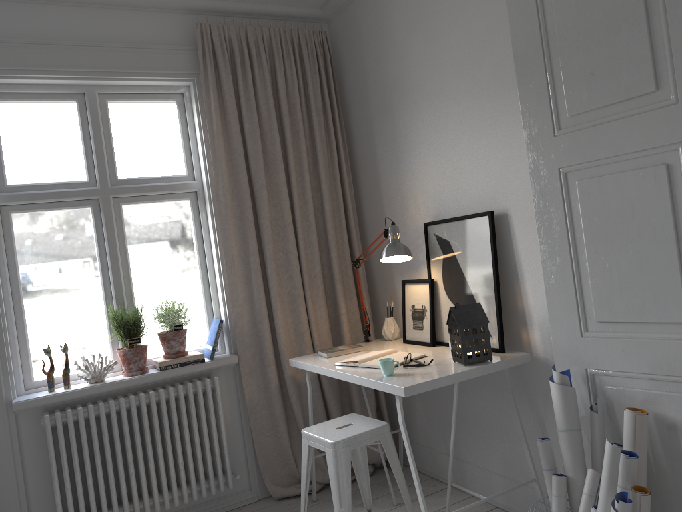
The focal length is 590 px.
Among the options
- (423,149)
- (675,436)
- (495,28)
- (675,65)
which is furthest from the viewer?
(423,149)

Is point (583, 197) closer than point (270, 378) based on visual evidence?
Yes

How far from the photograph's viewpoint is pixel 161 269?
128 inches

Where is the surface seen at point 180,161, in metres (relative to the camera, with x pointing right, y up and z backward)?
(-0.91, 0.52, -3.34)

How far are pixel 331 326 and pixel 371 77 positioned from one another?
4.76 ft

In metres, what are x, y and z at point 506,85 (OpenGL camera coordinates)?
(0.69, 0.70, -2.45)

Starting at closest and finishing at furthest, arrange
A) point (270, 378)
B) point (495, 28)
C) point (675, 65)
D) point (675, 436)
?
point (675, 65)
point (675, 436)
point (495, 28)
point (270, 378)

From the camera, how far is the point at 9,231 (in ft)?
9.52

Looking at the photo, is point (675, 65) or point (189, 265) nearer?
point (675, 65)

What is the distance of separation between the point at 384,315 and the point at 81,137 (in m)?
1.94

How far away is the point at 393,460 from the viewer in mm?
2566

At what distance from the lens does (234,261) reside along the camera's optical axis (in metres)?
3.22

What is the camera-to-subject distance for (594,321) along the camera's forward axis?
2.06 m

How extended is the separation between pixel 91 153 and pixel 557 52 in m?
2.32

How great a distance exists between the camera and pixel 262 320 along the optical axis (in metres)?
3.22

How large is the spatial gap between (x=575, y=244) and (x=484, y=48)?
38.8 inches

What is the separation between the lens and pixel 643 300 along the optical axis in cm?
191

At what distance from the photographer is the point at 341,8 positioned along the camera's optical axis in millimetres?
3510

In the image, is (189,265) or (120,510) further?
(189,265)

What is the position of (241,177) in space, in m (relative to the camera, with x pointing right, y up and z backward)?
(-0.54, 0.42, -3.23)

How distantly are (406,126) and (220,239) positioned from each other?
1.18 m

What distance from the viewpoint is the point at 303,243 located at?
11.1 feet

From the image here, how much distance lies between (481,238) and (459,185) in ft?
1.01
